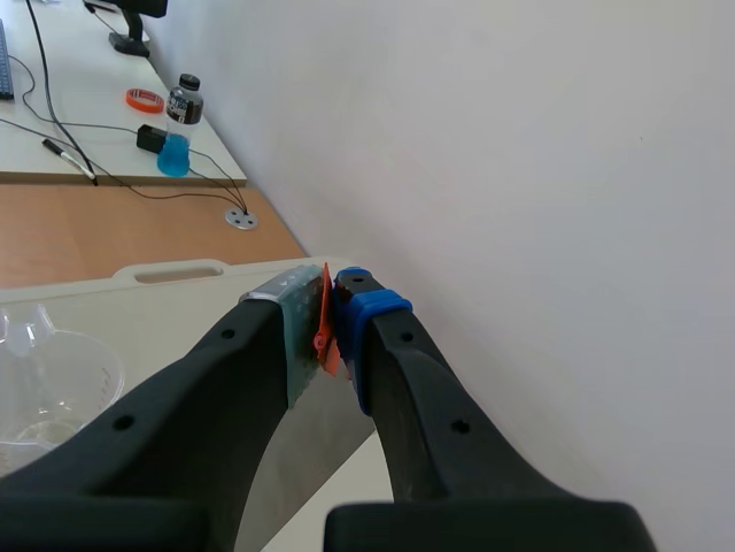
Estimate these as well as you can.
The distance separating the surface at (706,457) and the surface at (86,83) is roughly 145 centimeters.
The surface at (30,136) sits 90 centimeters from the camera.
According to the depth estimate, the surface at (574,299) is 60 centimeters from the camera.
